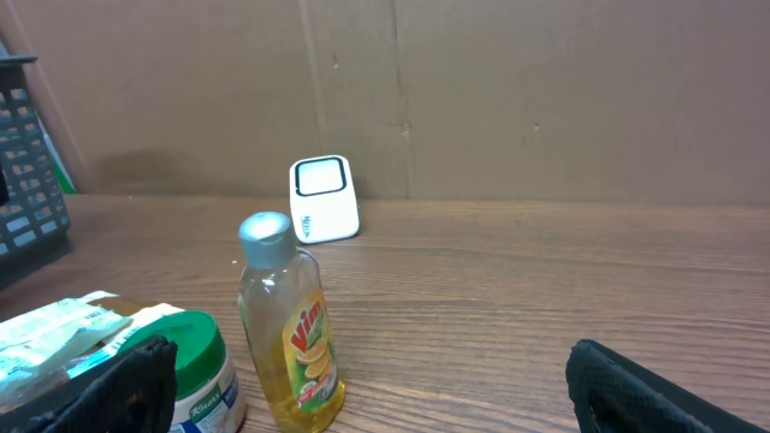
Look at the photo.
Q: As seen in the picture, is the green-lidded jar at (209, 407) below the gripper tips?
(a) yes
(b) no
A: a
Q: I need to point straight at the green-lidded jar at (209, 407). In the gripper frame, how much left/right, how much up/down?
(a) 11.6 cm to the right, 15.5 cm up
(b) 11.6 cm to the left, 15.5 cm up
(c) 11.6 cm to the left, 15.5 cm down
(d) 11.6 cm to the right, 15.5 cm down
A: c
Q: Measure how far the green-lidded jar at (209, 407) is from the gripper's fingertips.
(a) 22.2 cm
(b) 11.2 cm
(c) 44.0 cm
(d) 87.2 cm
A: a
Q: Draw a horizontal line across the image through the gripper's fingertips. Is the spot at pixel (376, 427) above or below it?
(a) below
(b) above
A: a
